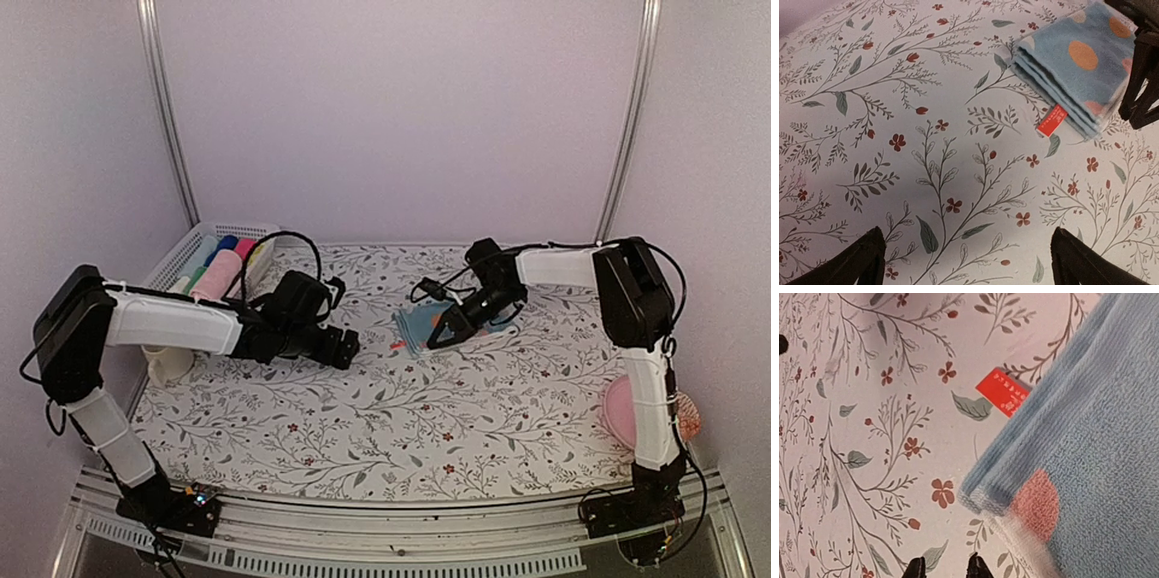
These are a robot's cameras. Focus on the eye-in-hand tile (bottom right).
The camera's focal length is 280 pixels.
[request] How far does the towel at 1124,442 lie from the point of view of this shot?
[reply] 9.3 centimeters.
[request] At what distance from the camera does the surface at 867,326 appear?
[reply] 21.6 centimeters.
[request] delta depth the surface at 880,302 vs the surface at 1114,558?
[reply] 12.4 centimeters.
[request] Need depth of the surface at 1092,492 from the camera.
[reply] 9.7 centimeters.
